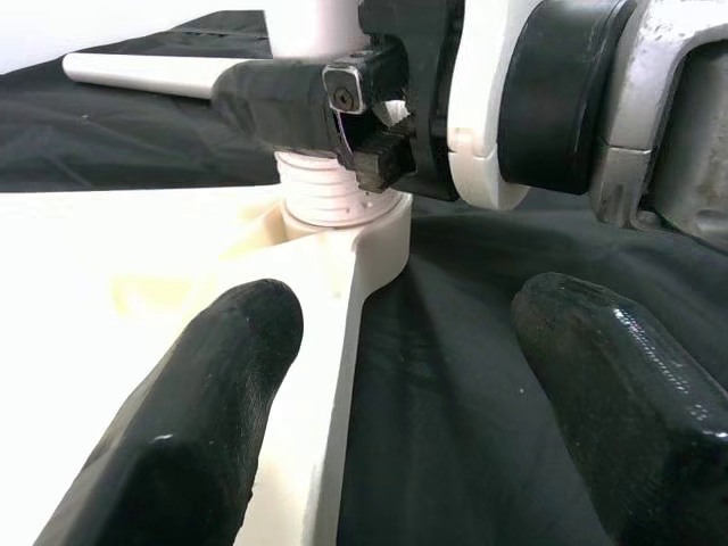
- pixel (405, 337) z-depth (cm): 17.2
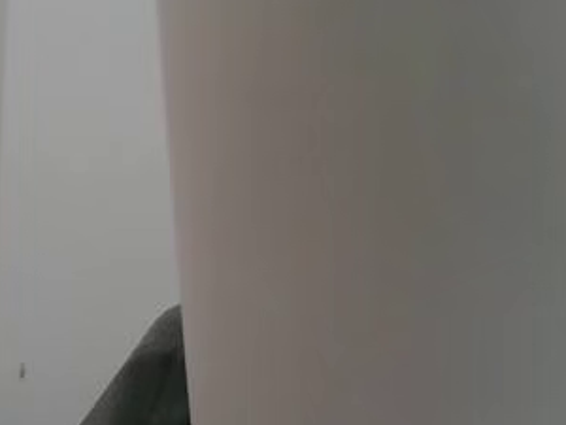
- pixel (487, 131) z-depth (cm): 5.5
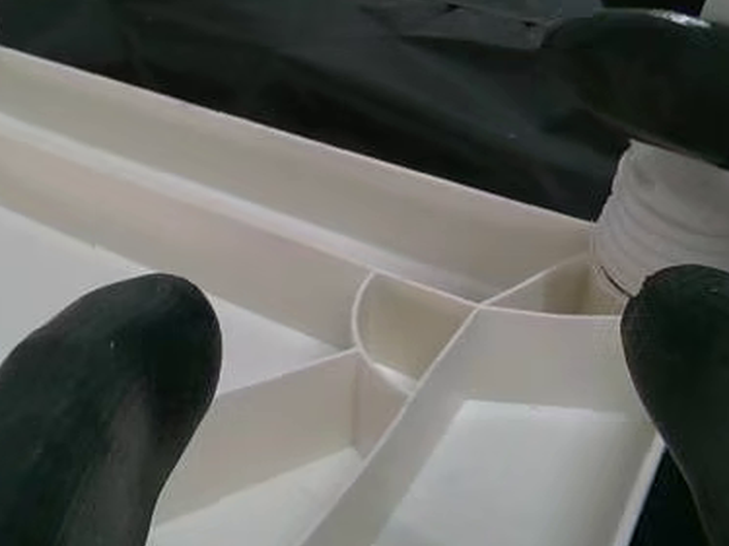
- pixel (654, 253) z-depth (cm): 21.7
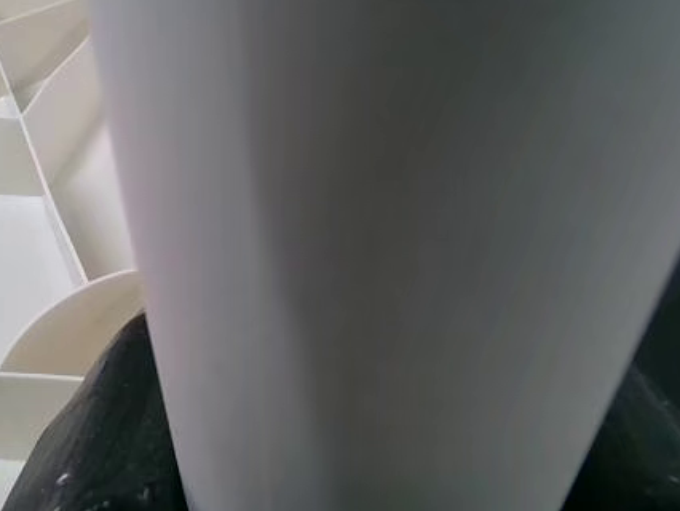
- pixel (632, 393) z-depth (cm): 6.6
